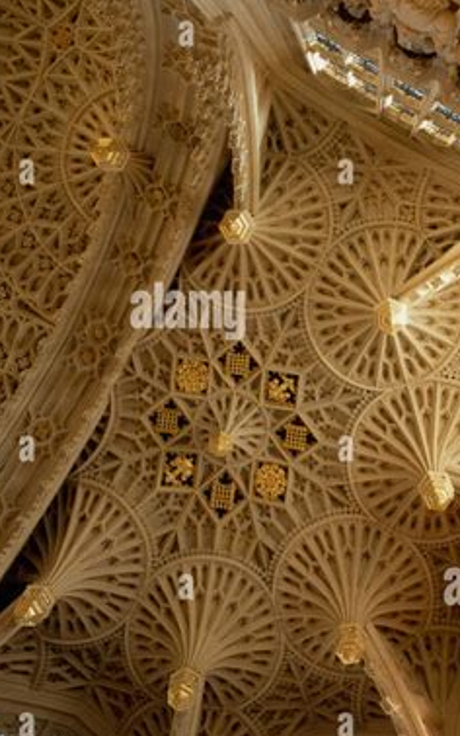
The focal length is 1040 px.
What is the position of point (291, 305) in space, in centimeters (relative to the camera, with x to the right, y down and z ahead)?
(95, -98, 1625)

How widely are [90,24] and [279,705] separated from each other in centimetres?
1162

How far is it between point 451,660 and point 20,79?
11.6 m

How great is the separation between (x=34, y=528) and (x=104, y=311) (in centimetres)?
358

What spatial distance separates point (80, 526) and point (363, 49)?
1028 cm

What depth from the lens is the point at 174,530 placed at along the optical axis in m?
17.2

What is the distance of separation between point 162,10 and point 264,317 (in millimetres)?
4846

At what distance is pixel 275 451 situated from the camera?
1695 centimetres

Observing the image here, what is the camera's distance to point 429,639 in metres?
17.0

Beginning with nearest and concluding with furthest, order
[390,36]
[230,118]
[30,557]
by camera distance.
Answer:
[390,36]
[230,118]
[30,557]

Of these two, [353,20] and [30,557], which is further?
[30,557]

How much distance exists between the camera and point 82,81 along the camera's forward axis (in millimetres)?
16309

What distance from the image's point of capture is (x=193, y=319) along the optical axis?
644 inches

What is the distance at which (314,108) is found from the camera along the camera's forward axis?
15.2 metres

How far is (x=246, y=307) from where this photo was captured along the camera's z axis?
16.3 m

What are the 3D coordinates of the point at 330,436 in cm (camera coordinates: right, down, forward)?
(160, 109, 1667)

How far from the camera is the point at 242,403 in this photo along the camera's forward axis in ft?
54.9

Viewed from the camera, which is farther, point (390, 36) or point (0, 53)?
point (0, 53)

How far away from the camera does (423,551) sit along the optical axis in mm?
16915

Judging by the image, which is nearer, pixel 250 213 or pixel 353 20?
pixel 353 20

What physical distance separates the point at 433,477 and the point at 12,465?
6.40m

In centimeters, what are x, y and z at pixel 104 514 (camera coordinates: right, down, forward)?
(-205, 237, 1679)

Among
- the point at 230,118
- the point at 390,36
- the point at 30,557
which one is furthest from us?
the point at 30,557
